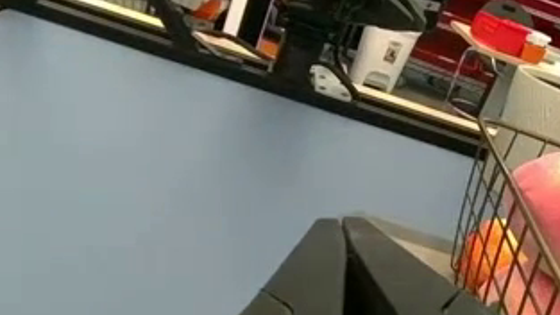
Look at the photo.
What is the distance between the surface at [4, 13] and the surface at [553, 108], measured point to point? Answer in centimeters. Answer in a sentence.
The distance from the surface at [4, 13] to the surface at [553, 108] is 63.9 cm.

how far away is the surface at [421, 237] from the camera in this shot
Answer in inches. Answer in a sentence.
The range from the camera to the surface at [421, 237] is 19.8 in.

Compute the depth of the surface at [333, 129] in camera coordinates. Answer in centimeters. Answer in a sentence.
Along the camera's viewing axis, the surface at [333, 129] is 68.6 cm out.

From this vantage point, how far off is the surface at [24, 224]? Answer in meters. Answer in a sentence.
The surface at [24, 224] is at a depth of 0.354 m.

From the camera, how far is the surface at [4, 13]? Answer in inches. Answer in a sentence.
The camera is separated from the surface at [4, 13] by 27.5 in.

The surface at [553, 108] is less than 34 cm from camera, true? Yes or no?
no

